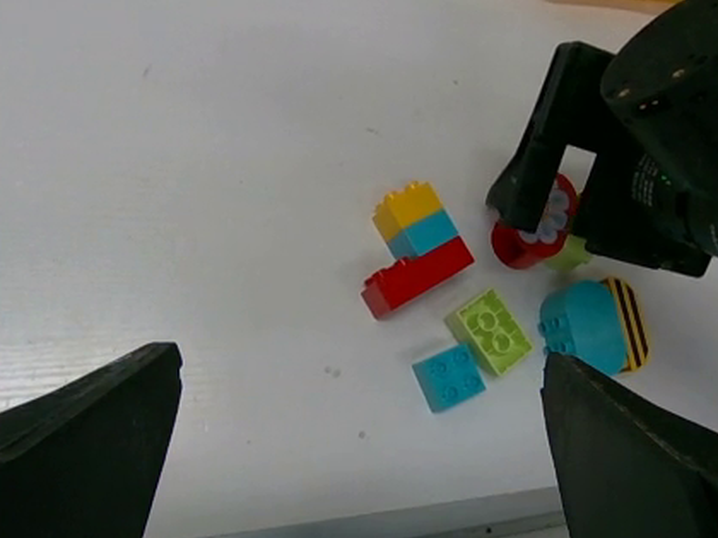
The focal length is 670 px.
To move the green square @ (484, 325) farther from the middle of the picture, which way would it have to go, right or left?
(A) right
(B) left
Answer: A
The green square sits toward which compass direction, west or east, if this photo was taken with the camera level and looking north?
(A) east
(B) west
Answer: A
